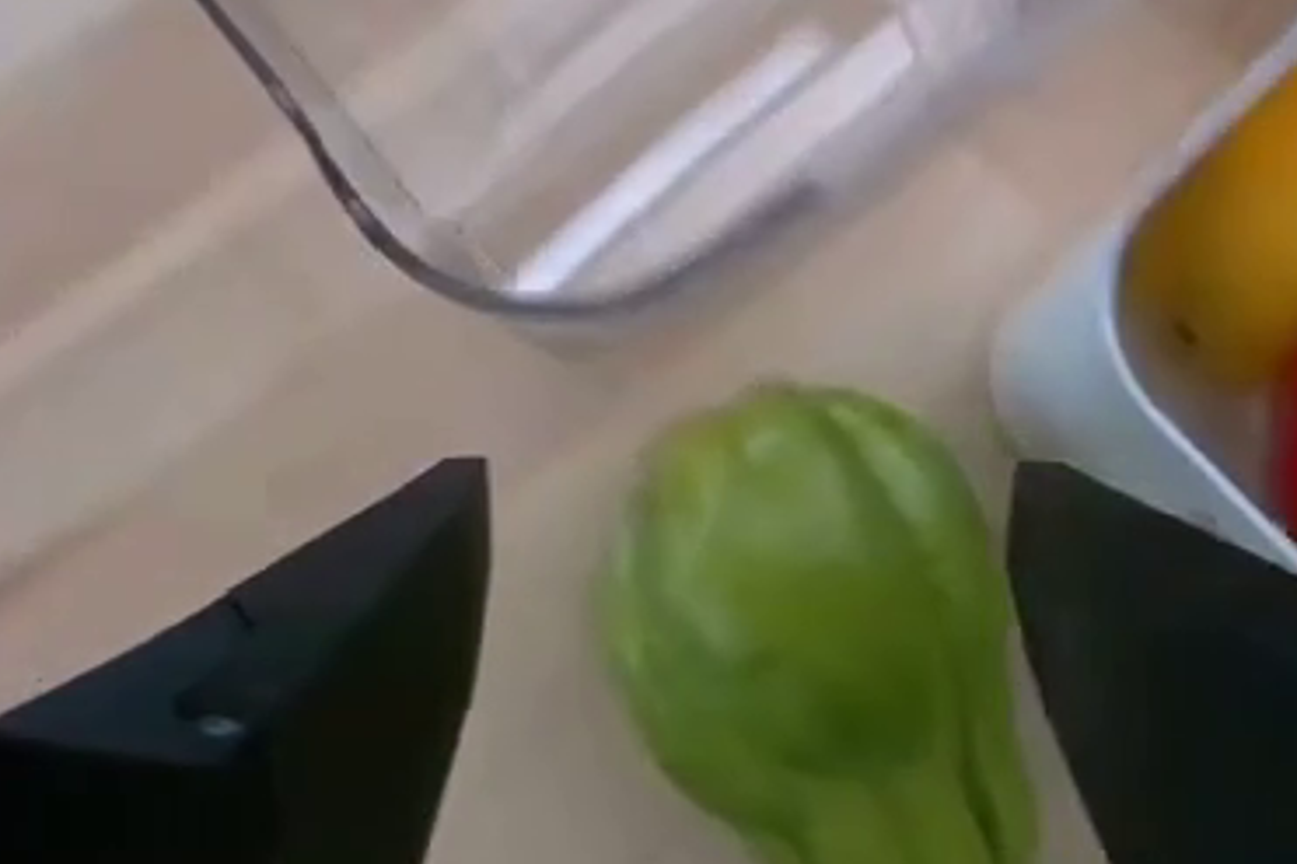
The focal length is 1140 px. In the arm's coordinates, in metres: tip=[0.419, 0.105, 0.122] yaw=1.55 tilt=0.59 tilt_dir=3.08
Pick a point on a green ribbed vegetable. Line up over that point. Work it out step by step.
Green ribbed vegetable: pixel (805, 606)
Going straight down, the gripper lands at: (662, 546)
Gap right in the image: about 0.022 m
Gap up in the image: about -0.010 m
Image right, in the arm's axes = (cos(yaw), sin(yaw)) = (cos(1.55), sin(1.55)) = (0.021, 1.000)
Image up, in the arm's axes = (-sin(yaw), cos(yaw)) = (-1.000, 0.021)
Move = gap right * image right + gap up * image up = 0.022 * (0.021, 1.000) + (-0.010) * (-1.000, 0.021) = (0.010, 0.022) m
New position = tip + move = (0.419, 0.105) + (0.010, 0.022) = (0.429, 0.127) m
Length of the move = sqrt(0.010^2 + 0.022^2) = 0.024 m
Lined up already (within 0.02 m)? 0.024 >= 0.02, so no
